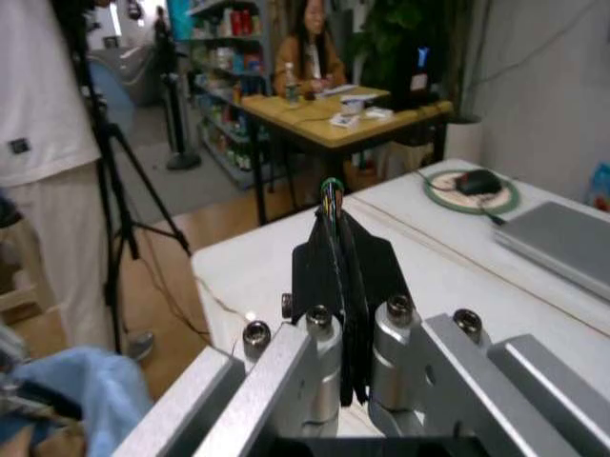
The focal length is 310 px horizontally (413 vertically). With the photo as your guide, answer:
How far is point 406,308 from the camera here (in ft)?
0.285

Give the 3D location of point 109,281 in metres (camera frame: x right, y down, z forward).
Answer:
(-0.700, 0.148, 1.133)

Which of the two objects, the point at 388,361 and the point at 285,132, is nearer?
the point at 388,361

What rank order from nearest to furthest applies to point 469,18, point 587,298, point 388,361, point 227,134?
point 388,361 → point 587,298 → point 469,18 → point 227,134

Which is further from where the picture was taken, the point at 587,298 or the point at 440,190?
the point at 440,190

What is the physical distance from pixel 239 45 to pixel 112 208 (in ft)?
7.329

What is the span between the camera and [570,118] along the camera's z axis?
6.425 feet

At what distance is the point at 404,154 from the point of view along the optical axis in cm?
221.4

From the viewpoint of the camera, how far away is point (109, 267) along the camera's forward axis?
1.129m

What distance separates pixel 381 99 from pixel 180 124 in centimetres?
294.2

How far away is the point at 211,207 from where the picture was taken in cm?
275.7

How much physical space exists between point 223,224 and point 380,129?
150.4cm

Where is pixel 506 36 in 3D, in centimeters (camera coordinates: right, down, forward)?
(148.5, -102.7, 219.3)

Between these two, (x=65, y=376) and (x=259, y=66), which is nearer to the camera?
(x=65, y=376)

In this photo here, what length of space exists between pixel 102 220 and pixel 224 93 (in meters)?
2.347

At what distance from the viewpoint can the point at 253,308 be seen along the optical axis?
20.45 inches

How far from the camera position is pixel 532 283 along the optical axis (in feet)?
1.619

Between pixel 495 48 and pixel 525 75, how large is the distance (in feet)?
0.908

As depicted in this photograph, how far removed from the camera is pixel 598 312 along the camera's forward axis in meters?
0.437

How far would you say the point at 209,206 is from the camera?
9.060ft

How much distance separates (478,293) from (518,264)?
0.109 m

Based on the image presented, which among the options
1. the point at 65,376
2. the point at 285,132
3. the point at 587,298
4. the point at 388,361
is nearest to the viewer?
the point at 388,361

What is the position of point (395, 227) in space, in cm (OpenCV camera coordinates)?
(20.5, -0.1, 66.6)
